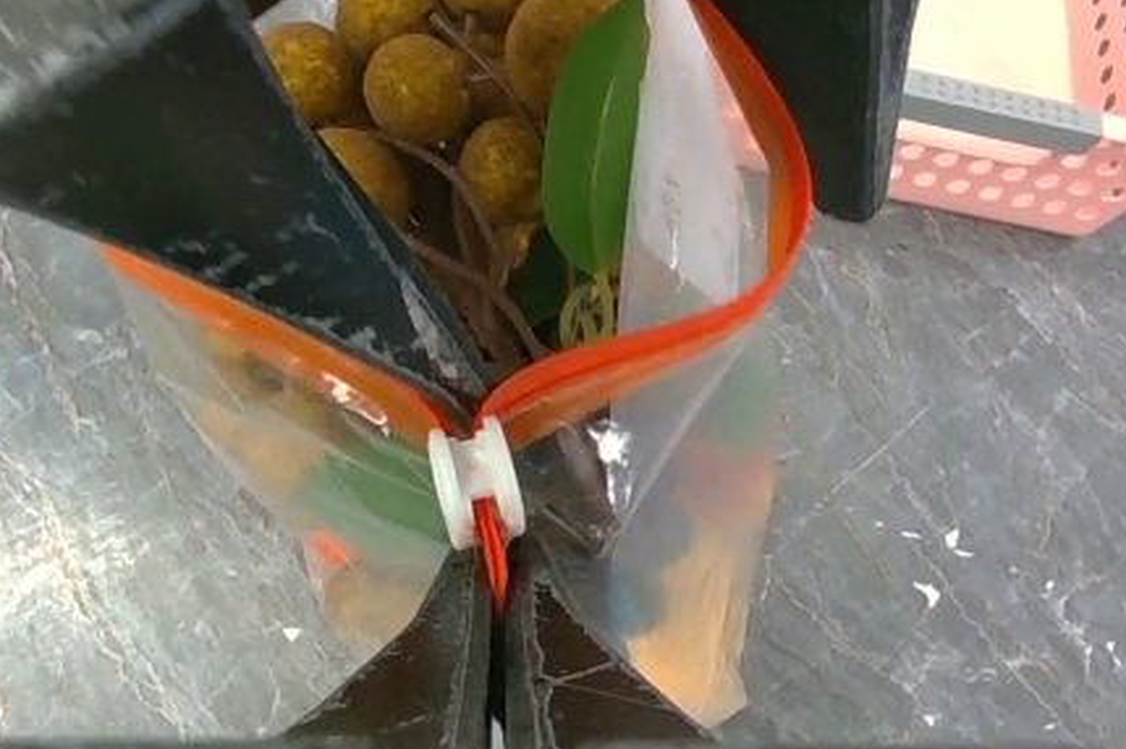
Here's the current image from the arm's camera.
Which side of the green leaf near (593,116) is the food near (417,77) not on, right or left? Answer in JSON.
=> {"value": "right"}
The gripper is over the green leaf near (593,116) and must go to the food near (417,77). Which way across the image should it move, right or left? Answer in JSON.
=> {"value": "left"}
